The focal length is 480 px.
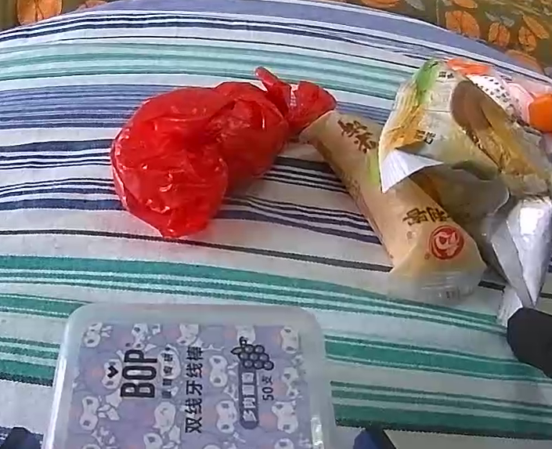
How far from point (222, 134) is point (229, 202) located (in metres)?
0.03

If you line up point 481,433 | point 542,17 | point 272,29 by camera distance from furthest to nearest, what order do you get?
point 542,17 > point 272,29 > point 481,433

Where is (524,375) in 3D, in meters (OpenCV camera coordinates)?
(0.086, 0.046, 0.141)

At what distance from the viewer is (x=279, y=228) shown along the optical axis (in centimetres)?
17.4

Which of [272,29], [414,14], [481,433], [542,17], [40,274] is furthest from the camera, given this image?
[542,17]

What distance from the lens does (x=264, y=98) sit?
185 mm

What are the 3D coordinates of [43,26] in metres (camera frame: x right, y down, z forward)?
(-0.164, -0.157, 0.309)

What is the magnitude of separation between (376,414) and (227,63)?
0.730 ft

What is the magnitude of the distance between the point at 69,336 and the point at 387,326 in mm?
97

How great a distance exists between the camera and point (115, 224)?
0.17m

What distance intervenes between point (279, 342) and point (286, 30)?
291mm

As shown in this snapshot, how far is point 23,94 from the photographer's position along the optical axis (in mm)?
238

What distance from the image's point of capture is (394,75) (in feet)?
0.99

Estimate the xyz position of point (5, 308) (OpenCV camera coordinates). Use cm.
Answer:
(-8.4, 2.4, 13.1)

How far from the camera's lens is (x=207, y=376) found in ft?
0.30

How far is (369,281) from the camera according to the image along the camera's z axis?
162 mm

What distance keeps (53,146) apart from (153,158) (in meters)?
0.08

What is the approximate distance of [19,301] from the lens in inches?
5.28

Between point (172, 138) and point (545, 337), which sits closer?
point (545, 337)

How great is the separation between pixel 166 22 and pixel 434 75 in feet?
0.70

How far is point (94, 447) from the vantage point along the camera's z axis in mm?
77

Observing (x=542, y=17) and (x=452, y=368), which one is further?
(x=542, y=17)
